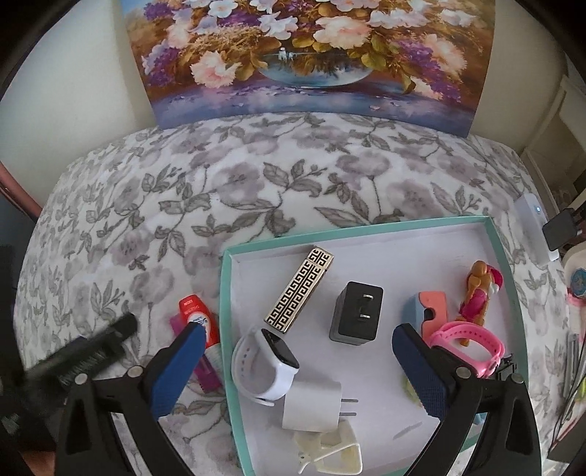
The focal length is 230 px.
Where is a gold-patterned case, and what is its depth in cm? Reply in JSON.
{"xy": [299, 292], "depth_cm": 18.8}
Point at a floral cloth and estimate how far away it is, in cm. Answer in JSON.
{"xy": [220, 190], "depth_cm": 26.0}
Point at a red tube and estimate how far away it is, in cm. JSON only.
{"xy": [196, 316], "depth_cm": 18.4}
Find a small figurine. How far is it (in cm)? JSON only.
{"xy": [477, 292], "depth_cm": 15.4}
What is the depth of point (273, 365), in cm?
14.2
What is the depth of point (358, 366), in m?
0.174
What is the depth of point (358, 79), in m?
0.253
